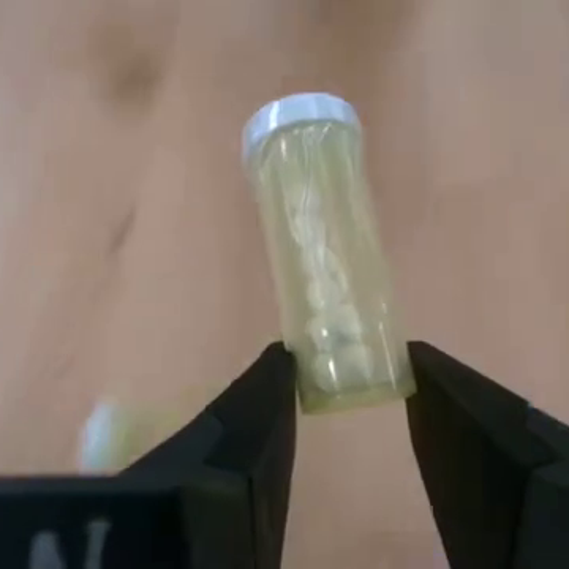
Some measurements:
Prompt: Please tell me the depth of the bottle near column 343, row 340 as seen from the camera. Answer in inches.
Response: Roughly 3.9 inches from the viewpoint.

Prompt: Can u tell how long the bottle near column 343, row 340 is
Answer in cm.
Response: It's about 6.6 centimeters long.

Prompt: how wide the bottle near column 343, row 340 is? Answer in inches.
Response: Close to 0.9 inches.

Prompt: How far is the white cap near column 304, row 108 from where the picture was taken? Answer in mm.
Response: Its depth is about 109 millimeters.

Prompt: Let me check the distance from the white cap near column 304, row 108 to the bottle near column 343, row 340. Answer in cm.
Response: 5.0 centimeters or so.

